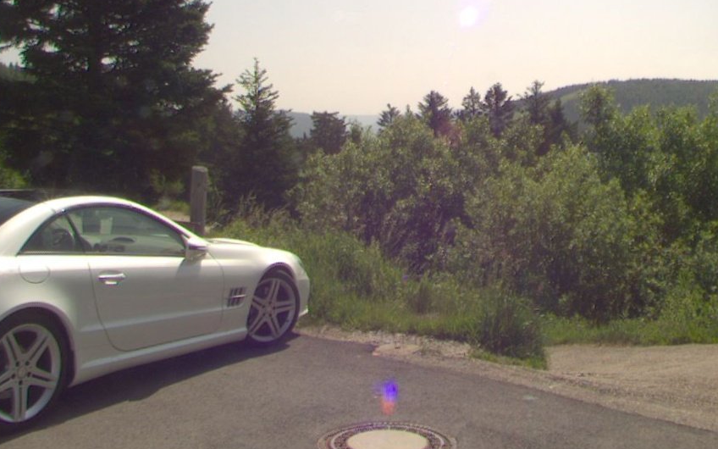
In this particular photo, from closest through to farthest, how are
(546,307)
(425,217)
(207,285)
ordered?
(207,285) < (546,307) < (425,217)

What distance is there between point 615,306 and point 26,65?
43.3 feet

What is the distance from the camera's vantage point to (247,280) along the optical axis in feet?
22.4

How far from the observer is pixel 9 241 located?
16.6 ft

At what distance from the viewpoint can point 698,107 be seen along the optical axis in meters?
17.4

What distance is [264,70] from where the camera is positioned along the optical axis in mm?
31017

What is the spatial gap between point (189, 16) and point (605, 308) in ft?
38.2

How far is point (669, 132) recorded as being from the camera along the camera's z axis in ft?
57.0

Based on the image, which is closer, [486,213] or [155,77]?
[486,213]

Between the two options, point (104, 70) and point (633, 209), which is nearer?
point (633, 209)

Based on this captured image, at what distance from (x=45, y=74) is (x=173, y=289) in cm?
1427

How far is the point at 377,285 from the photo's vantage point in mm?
9318

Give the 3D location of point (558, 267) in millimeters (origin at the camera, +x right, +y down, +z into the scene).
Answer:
(3638, 747, 14994)

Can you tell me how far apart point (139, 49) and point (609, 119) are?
34.7 ft

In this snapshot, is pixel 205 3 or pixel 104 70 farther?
pixel 205 3

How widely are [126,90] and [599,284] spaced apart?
1065 cm

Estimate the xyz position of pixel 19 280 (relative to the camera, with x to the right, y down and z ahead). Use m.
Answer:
(-1.92, 0.30, 4.92)

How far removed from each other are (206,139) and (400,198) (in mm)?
5868

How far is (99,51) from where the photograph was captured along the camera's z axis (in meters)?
18.5

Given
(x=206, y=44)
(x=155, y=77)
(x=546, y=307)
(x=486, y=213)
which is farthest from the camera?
(x=206, y=44)

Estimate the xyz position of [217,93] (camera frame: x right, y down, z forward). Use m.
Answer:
(-3.50, -3.14, 20.72)

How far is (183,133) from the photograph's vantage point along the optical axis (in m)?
19.3

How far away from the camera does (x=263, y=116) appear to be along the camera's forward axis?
31.0m
